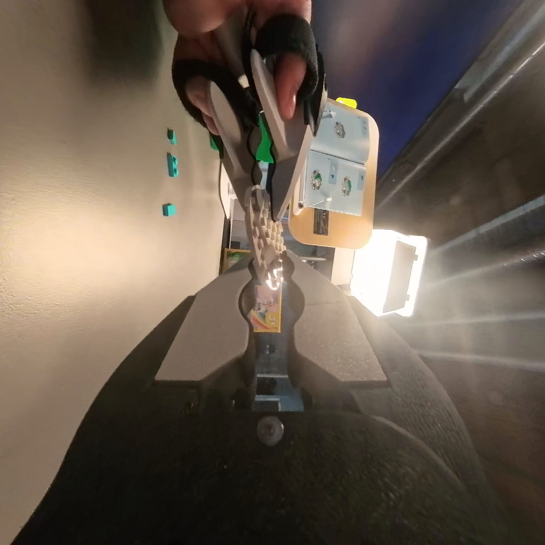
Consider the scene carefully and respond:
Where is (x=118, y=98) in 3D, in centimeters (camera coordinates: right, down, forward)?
(-7.6, -8.7, 11.4)

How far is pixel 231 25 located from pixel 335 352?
0.178 metres

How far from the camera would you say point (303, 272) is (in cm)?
11.0

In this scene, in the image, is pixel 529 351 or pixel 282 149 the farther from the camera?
pixel 529 351

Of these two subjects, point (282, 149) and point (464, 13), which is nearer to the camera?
point (282, 149)

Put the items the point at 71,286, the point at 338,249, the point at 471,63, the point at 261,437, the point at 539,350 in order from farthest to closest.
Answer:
the point at 539,350
the point at 471,63
the point at 338,249
the point at 71,286
the point at 261,437

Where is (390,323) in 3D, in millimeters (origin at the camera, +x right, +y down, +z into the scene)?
(1730, 743, 3354)

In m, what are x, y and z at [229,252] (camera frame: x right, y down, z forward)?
(-0.102, -0.048, 0.544)

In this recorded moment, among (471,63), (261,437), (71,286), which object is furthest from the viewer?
(471,63)

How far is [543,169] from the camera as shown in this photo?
1902 millimetres

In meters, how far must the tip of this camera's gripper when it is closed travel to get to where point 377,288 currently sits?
0.519

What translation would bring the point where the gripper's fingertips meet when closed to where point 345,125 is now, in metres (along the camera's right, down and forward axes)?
(0.172, -0.335, 0.388)

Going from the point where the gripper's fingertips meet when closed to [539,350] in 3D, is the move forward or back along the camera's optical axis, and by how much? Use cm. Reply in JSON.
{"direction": "forward", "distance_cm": 145.4}

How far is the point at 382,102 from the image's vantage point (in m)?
1.355

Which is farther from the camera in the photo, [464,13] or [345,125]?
[464,13]

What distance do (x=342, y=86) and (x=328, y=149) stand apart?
43.24 inches

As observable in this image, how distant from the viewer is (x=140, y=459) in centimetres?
4.6

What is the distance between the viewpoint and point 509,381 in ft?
6.817

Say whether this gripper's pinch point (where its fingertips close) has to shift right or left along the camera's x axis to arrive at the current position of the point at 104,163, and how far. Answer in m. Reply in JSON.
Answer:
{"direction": "left", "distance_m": 0.078}

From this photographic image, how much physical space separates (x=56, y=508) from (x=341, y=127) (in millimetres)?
658

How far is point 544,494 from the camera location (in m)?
1.877

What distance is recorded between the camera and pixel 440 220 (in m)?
2.923

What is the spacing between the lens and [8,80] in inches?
2.52

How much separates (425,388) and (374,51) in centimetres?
160.7

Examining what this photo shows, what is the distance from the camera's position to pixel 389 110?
1397 millimetres

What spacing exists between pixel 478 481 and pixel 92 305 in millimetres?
139

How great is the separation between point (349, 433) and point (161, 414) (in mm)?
45
